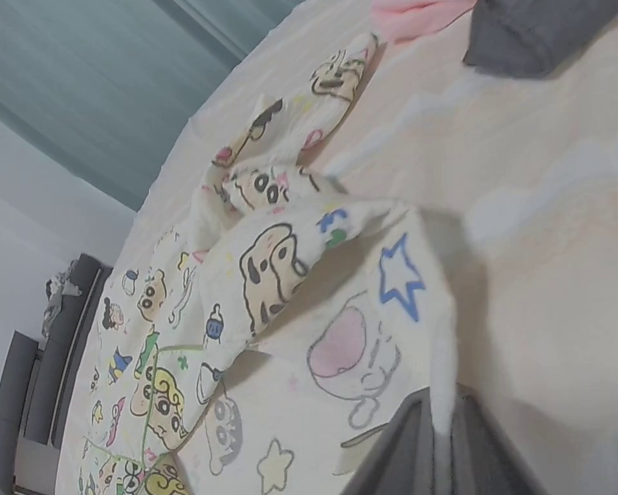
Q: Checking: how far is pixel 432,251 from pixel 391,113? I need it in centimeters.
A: Around 10.3 cm.
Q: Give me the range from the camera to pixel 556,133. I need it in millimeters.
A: Around 85 mm.
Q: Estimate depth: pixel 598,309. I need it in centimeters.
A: Around 5.8 cm.
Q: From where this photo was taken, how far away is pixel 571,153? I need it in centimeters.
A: Around 7.8 cm.
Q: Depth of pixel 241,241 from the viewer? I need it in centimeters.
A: Around 15.5 cm.
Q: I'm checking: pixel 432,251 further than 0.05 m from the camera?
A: Yep.
